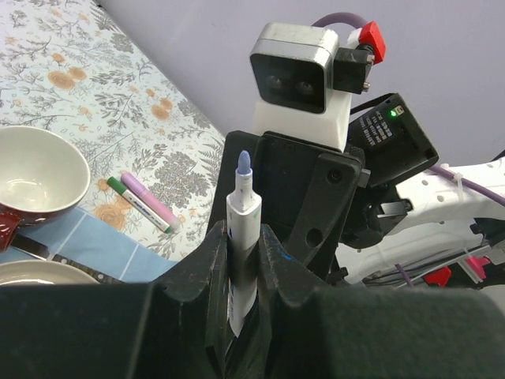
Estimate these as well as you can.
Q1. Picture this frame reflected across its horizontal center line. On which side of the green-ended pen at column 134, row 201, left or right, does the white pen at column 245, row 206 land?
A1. right

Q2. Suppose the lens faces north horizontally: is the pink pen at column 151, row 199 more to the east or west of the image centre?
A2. west

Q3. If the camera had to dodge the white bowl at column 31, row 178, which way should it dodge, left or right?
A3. right

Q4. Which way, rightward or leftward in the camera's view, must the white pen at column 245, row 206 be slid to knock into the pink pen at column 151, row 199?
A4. leftward

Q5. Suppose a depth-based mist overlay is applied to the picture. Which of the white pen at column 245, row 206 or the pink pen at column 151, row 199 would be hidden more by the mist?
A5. the pink pen

